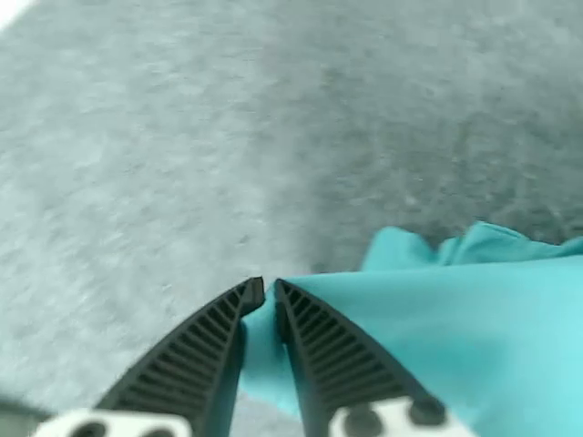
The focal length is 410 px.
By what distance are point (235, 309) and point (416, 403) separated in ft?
0.18

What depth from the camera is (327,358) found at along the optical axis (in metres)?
0.10

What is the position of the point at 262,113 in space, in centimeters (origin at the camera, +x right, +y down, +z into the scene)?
(-1.7, -6.9, 26.7)

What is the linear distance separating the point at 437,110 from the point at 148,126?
0.19 m

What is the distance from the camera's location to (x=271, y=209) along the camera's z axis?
0.27 metres

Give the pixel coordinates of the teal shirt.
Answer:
(437,319)

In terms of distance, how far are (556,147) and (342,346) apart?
0.689ft

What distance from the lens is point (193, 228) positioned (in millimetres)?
275

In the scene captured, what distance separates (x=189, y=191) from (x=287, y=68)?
10.3cm

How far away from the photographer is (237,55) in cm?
26.9

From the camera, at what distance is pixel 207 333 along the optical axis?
10.3cm

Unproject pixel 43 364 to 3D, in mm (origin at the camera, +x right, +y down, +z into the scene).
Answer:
(-176, 104, 295)

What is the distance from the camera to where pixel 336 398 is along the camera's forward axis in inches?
3.30

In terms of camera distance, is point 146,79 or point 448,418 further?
point 146,79

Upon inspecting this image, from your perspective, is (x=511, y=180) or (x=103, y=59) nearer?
(x=511, y=180)

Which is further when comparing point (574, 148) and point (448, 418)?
point (574, 148)

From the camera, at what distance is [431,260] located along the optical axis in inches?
9.42

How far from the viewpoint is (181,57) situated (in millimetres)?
276
